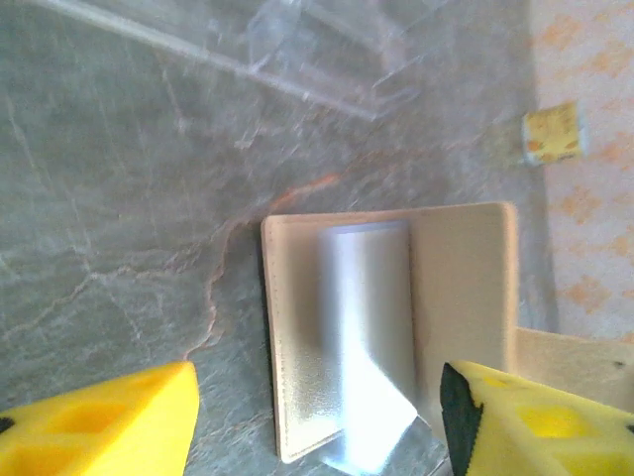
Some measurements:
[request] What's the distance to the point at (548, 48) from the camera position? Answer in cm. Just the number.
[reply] 64.1
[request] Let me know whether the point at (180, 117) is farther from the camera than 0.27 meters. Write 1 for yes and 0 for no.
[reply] 0
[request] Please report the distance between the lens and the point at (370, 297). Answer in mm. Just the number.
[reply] 164
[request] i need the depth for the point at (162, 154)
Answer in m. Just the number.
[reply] 0.135
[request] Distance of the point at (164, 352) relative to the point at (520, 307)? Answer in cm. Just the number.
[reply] 42.6
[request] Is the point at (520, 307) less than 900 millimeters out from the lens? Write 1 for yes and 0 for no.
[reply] 1
